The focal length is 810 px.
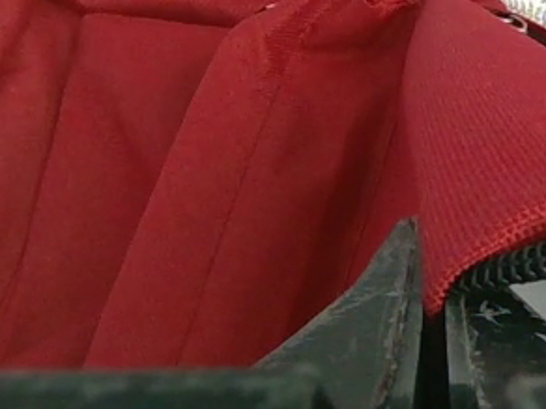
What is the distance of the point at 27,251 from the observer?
1.310 feet

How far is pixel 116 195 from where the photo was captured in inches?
15.90

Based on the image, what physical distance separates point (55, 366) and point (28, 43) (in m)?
0.156

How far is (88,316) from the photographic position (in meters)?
0.389

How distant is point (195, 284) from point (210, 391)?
322 mm

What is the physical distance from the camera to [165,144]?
404 millimetres

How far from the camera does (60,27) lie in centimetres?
42.5

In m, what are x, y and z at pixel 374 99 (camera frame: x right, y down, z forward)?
(0.047, -0.048, 0.369)

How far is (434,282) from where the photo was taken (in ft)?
0.321

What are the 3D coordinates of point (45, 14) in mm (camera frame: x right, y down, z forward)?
(-110, -96, 424)

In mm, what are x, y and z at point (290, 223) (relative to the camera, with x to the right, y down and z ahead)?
(10, 8, 370)

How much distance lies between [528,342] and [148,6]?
14.26 inches

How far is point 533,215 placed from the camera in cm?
10.2

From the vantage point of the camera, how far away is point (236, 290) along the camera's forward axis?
1.182 ft

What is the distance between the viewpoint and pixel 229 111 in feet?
1.193
